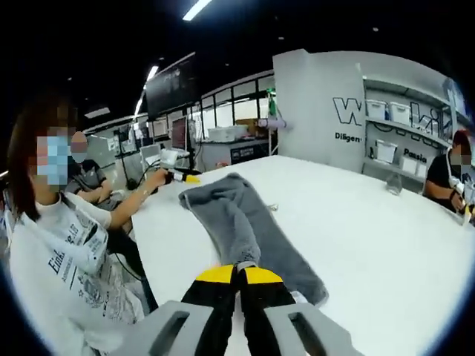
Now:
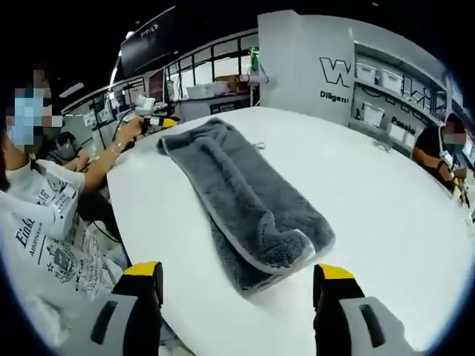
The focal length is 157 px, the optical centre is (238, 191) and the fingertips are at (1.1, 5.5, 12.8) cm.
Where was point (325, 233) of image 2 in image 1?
[319, 293]
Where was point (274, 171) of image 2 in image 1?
[284, 237]
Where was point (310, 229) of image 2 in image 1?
[308, 290]
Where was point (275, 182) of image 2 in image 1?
[284, 248]
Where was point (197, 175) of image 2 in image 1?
[217, 235]
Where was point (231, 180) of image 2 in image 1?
[246, 243]
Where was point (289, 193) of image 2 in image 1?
[294, 258]
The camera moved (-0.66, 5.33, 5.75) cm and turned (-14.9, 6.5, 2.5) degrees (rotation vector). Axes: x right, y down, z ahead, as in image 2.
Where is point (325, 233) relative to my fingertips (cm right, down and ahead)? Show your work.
Same point in image 1: (319, 293)
Lens distortion: too large to triangulate
Depth: about 20.9 cm
Right of the camera: about 13.4 cm
Down from the camera: about 6.5 cm
From the fingertips = (right, down, depth) - fingertips = (13.4, 6.5, 20.9) - (1.1, 5.5, 12.8) = (12.3, 1.0, 8.1) cm
Between the fingers? no
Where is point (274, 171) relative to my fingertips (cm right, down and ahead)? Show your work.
Same point in image 1: (284, 237)
Lens distortion: too large to triangulate
Depth: about 34.5 cm
Right of the camera: about 8.2 cm
Down from the camera: about -4.4 cm
From the fingertips = (right, down, depth) - fingertips = (8.2, -4.4, 34.5) - (1.1, 5.5, 12.8) = (7.1, -9.9, 21.7) cm
Between the fingers? no
